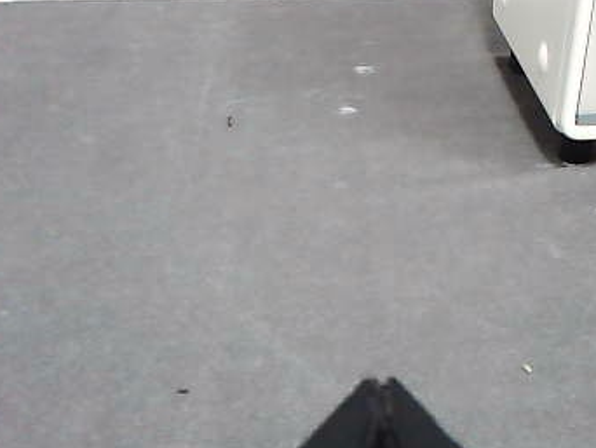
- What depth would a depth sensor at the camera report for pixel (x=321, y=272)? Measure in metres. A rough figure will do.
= 0.37
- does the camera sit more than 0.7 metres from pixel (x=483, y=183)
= no
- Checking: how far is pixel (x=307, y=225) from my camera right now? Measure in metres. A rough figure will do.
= 0.40
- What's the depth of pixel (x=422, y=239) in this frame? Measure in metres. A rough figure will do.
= 0.38
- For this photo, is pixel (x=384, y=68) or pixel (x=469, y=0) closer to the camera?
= pixel (x=384, y=68)
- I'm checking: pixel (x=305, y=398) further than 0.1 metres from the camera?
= yes
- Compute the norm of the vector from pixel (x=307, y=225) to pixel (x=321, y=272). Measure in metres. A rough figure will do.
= 0.04
